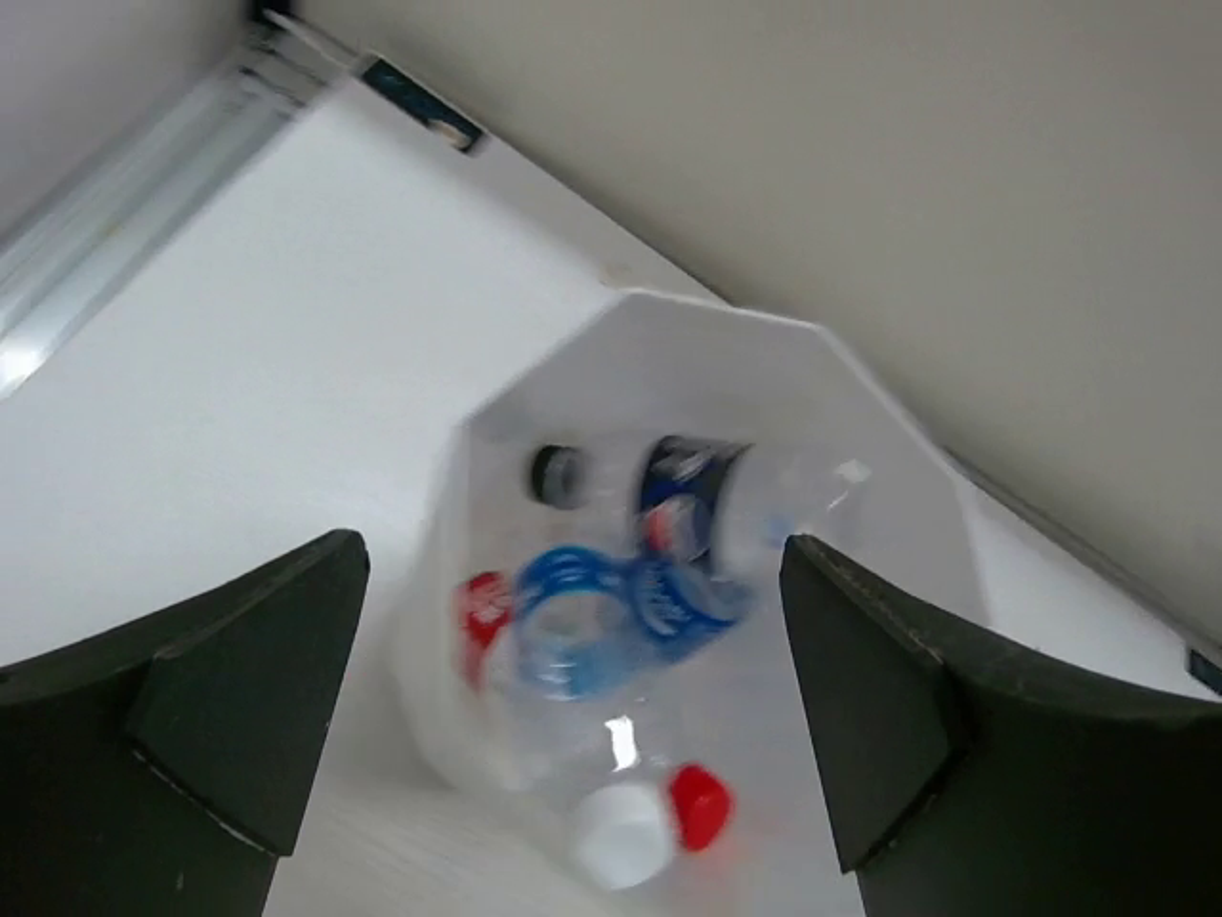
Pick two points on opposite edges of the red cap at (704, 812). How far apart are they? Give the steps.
True size ≈ 3.1 cm
Edge pixels: (694, 764), (711, 841)
Size in the image = √((711 − 694)² + (841 − 764)²) = 79 px
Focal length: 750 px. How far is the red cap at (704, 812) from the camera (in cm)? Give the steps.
Distance from the camera = focal length × true size / size in the image = 750 × 3.1 / 79 = 29.4 cm
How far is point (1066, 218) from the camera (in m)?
0.505
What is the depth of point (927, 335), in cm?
63.3
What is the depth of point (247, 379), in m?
0.485
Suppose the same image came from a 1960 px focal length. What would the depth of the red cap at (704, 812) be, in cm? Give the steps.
Distance from the camera = focal length × true size / size in the image = 1960 × 3.1 / 79 = 76.9 cm
